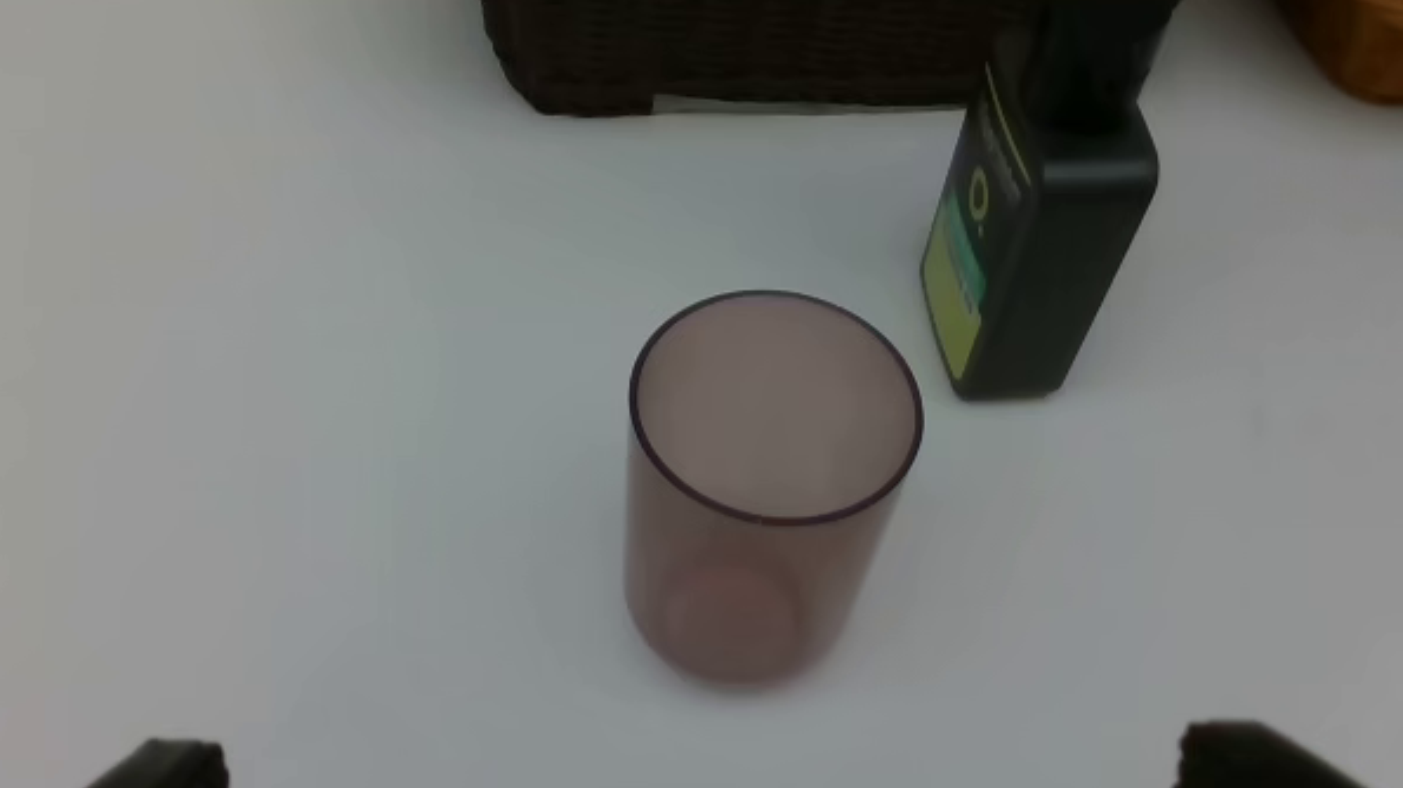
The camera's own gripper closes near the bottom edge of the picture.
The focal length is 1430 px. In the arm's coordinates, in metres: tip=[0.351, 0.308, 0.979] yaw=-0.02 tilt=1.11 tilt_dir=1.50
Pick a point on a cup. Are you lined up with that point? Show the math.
Cup: at (774, 482)
Spot straight below the gripper: below the picture
Gap right in the picture ≈ 0.050 m
Gap up in the picture ≈ 0.191 m
Picture right, in the arm's axes = (cos(yaw), sin(yaw)) = (cos(-0.02), sin(-0.02)) = (1.000, -0.020)
Picture up, in the arm's axes = (-sin(yaw), cos(yaw)) = (0.020, 1.000)
Move = gap right × picture right + gap up × picture up = 0.050 × (1.000, -0.020) + 0.191 × (0.020, 1.000) = (0.054, 0.190) m
Goal = tip + move = (0.351, 0.308) + (0.054, 0.190) = (0.405, 0.498) m
Distance to move = √(0.054² + 0.190²) = 0.198 m
Lined up (within 0.02 m)? 0.198 ≥ 0.02, so no
